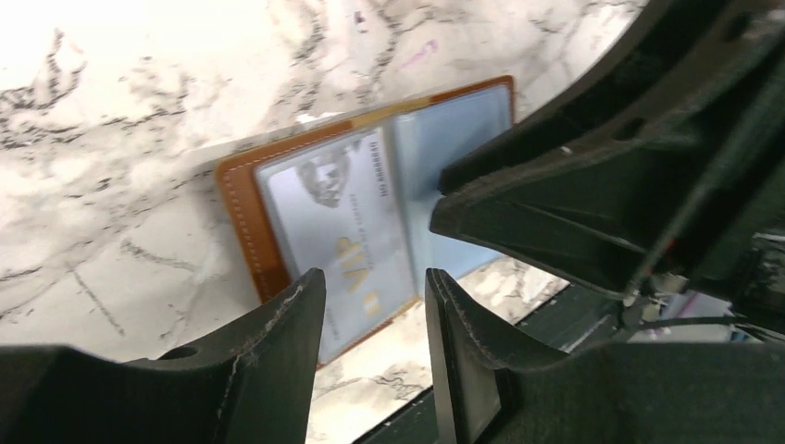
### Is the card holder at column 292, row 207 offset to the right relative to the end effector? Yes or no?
No

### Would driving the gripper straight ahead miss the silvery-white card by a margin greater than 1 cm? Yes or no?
Yes

